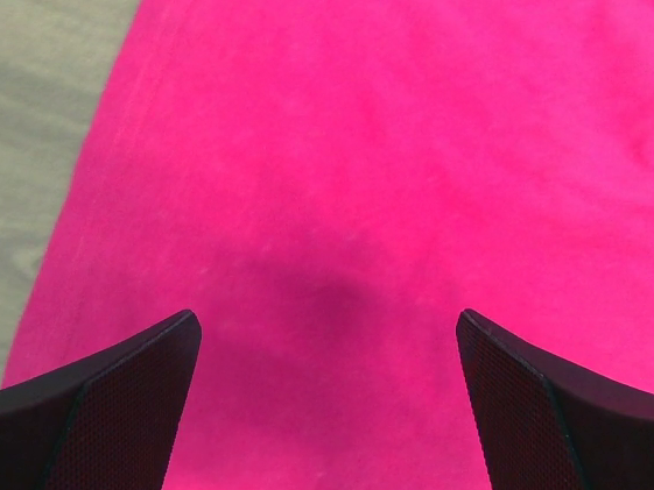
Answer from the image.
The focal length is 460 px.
How far ahead along the tool axis is the red cloth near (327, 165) from the TCP? Answer in a sentence.
=> The forward distance from the fingertips along the approach axis to the red cloth is 8.1 centimetres.
